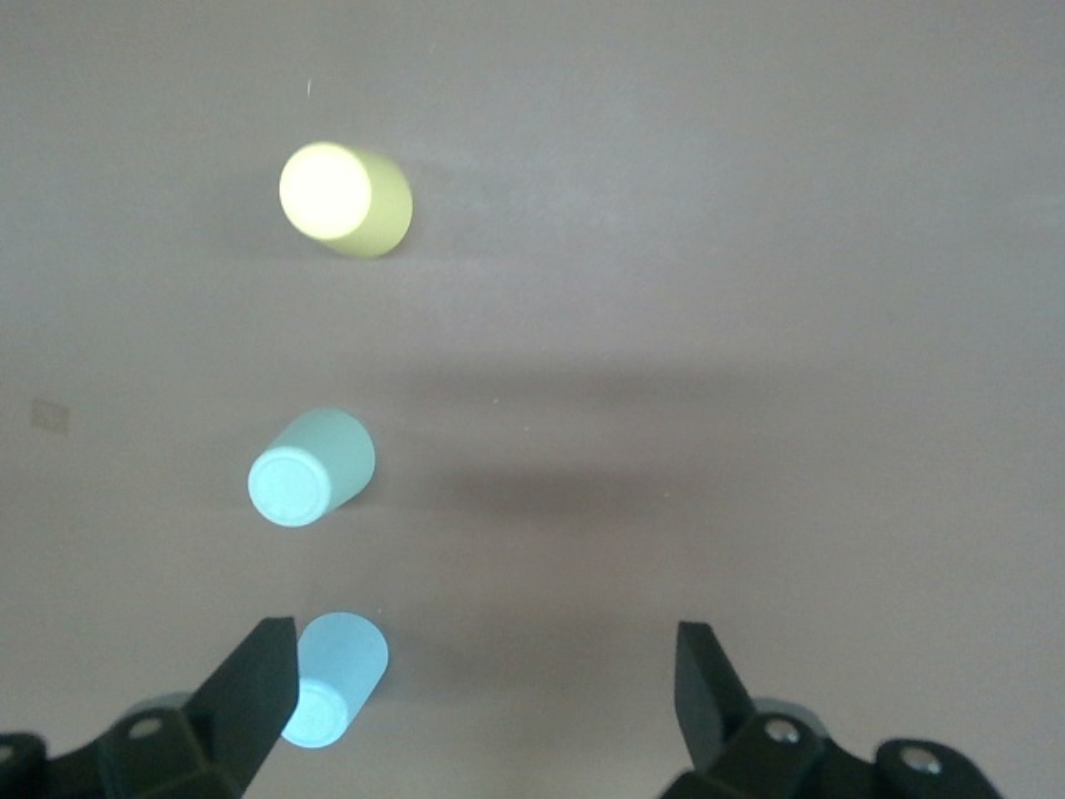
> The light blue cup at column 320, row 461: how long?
It measures roughly 9.9 centimeters.
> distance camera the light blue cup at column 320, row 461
The depth is 42.8 centimeters.
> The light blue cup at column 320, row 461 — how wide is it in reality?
That'd be about 6.5 centimeters.
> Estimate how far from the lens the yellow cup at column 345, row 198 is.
Depth: 39.1 centimeters.
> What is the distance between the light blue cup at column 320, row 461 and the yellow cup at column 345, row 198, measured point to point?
About 17.0 centimeters apart.
